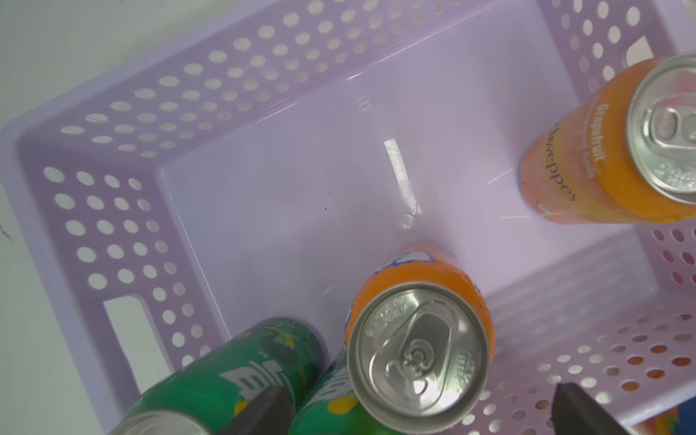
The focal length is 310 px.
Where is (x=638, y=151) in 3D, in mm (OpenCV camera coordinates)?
(110, -24, 101)

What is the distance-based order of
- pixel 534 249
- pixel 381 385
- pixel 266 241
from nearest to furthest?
pixel 381 385 → pixel 534 249 → pixel 266 241

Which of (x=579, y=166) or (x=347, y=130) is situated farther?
(x=347, y=130)

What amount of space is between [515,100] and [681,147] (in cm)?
12.7

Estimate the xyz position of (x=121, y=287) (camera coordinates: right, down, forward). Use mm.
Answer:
(-126, 37, 203)

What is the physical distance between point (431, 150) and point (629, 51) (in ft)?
0.44

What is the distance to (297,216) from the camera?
24.5 cm

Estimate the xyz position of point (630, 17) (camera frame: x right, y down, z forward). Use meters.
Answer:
(0.152, -0.102, 0.143)

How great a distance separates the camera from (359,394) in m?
0.12

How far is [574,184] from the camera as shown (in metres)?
0.14

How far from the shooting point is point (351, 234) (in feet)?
0.78

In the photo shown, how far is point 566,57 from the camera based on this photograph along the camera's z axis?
7.83 inches

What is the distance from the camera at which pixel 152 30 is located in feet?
0.90

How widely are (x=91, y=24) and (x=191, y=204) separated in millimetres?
159

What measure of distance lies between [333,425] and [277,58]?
0.18 m

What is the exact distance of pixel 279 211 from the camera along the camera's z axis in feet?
0.81

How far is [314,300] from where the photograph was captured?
242 millimetres

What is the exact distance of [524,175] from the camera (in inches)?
7.89

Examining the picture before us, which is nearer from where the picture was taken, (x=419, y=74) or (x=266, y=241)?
(x=419, y=74)

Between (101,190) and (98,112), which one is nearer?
(98,112)

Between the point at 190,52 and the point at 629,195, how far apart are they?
217 millimetres

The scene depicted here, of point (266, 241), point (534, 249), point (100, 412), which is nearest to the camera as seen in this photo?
point (100, 412)

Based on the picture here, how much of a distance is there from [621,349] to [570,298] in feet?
0.14
